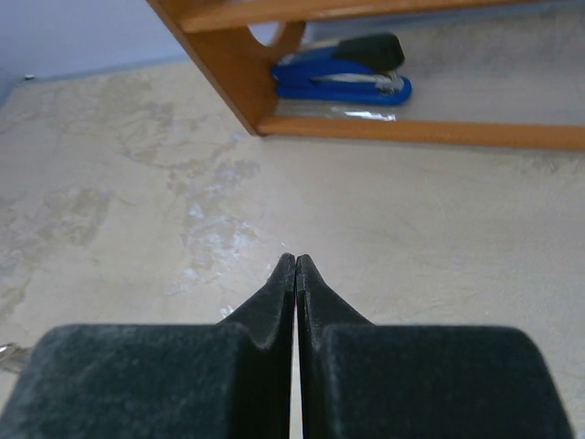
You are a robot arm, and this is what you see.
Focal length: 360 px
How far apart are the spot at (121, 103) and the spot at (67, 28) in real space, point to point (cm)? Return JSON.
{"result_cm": 16.7}
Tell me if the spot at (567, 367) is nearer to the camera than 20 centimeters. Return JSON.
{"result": false}
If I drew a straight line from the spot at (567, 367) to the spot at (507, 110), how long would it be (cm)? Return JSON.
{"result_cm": 21.8}
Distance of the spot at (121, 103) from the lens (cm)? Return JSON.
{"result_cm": 54.7}
